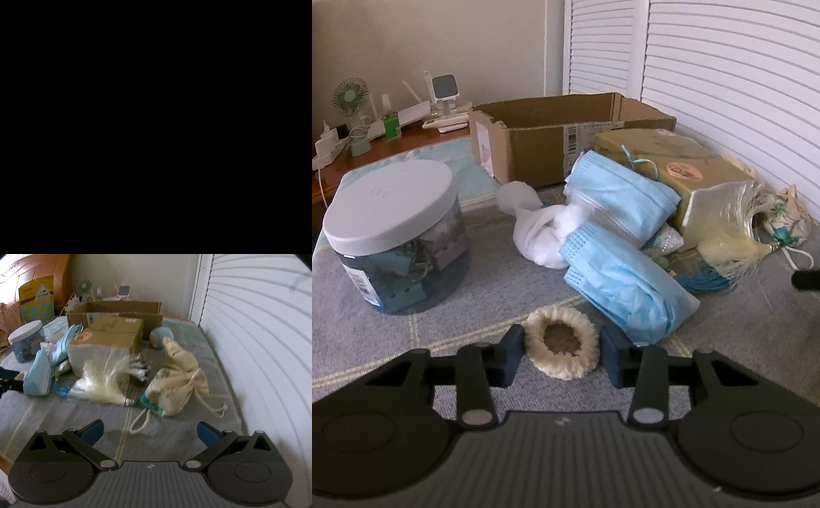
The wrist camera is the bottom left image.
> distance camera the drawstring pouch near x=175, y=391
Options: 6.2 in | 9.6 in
6.2 in
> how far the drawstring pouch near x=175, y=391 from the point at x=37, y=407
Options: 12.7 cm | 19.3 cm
19.3 cm
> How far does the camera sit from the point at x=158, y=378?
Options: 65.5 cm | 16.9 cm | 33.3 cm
16.9 cm
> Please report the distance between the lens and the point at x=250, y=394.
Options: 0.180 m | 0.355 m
0.180 m
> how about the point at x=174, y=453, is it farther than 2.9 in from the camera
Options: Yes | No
Yes
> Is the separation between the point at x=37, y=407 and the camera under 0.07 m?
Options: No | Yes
No
